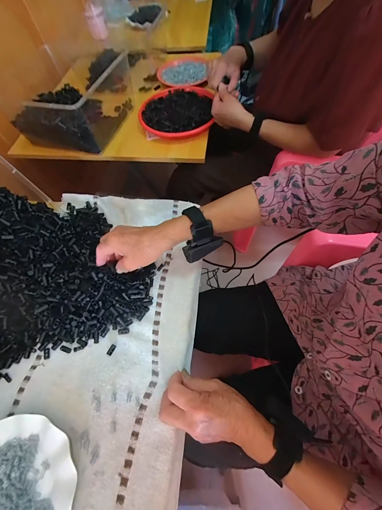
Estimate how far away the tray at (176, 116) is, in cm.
65.6
